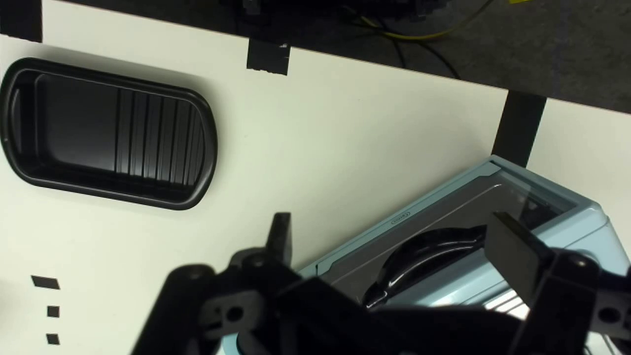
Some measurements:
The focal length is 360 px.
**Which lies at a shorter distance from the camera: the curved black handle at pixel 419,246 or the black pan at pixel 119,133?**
The curved black handle.

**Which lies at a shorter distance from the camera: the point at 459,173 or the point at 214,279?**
The point at 214,279.

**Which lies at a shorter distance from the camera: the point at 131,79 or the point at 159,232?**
The point at 131,79.

